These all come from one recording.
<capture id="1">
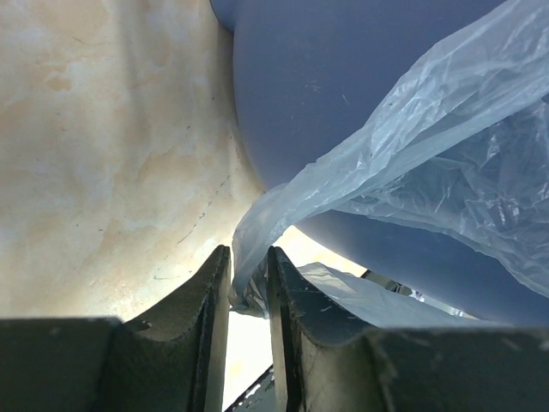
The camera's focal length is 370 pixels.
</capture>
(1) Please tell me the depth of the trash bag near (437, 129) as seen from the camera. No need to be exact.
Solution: 11 cm
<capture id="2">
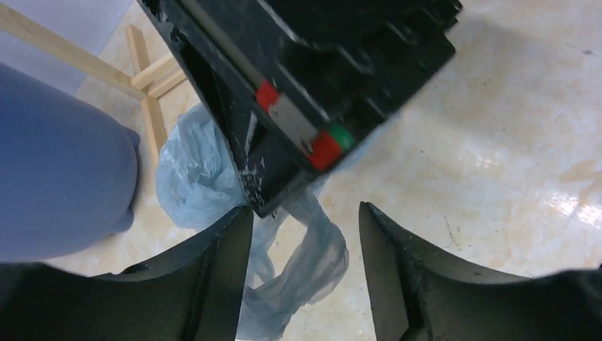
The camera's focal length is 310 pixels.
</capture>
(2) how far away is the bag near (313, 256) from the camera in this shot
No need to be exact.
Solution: 16 cm
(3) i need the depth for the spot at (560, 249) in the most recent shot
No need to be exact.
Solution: 24 cm
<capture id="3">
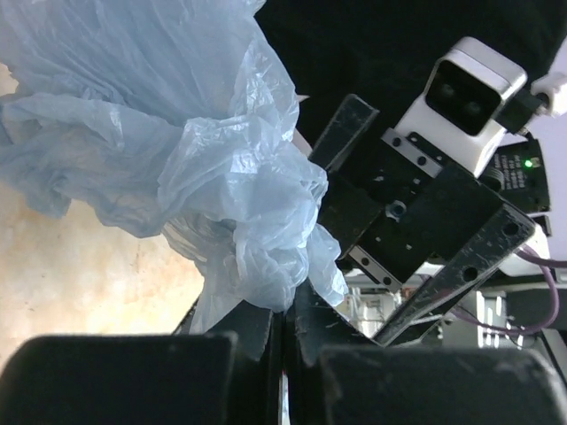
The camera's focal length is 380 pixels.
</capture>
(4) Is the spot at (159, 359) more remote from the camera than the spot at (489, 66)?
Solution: no
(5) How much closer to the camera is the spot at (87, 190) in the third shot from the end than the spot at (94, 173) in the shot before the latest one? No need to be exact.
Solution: 22 cm
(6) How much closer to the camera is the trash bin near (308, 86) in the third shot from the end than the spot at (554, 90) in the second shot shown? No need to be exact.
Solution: 14 cm
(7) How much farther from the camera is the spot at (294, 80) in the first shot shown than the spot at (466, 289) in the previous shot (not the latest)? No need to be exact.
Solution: 8 cm
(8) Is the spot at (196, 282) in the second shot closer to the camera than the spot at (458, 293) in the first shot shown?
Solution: yes
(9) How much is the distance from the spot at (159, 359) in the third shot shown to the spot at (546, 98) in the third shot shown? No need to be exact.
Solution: 24 cm
